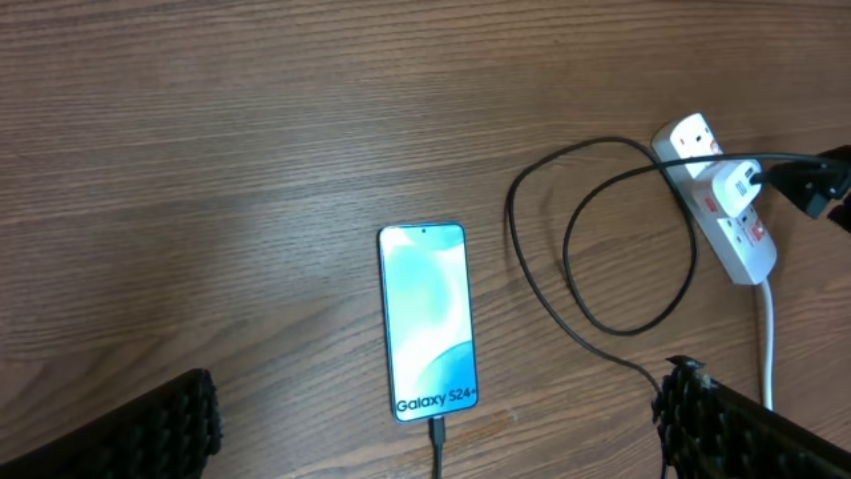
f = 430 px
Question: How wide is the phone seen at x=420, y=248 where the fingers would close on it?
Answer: roughly 7 cm

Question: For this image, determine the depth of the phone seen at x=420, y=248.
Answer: roughly 36 cm

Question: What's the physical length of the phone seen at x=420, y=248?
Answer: roughly 16 cm

